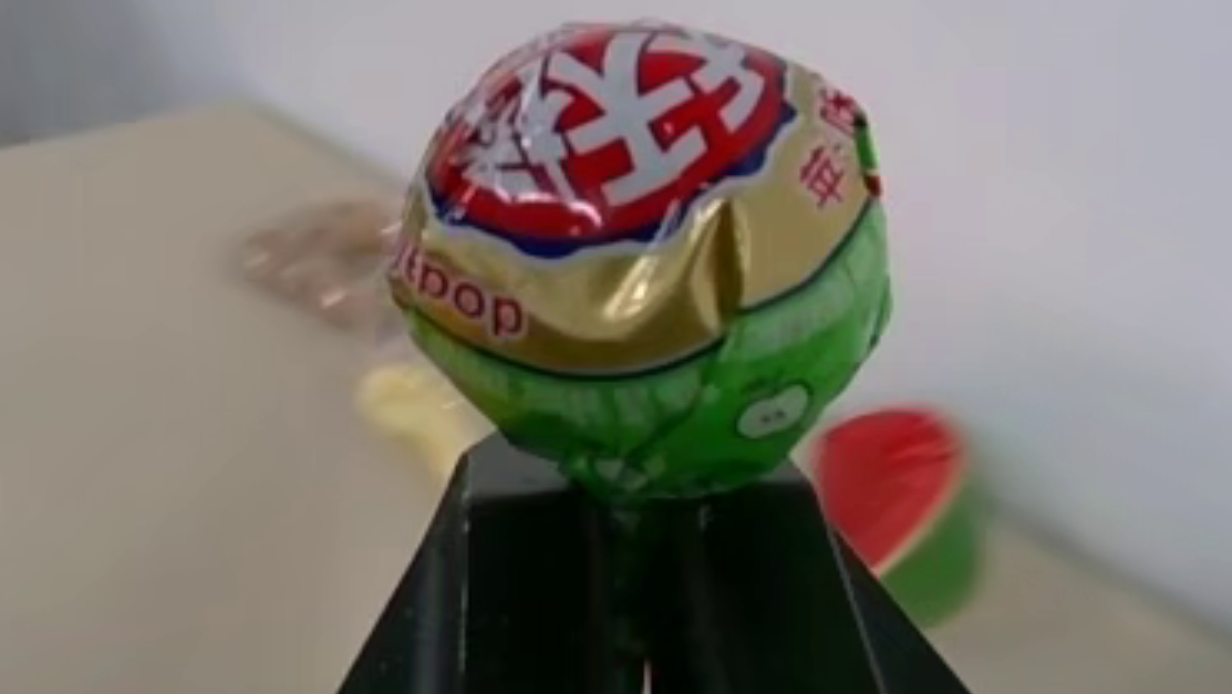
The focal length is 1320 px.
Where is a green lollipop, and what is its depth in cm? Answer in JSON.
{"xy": [645, 260], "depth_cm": 6.7}
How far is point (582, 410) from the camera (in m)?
0.070
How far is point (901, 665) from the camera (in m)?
0.066
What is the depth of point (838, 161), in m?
0.071
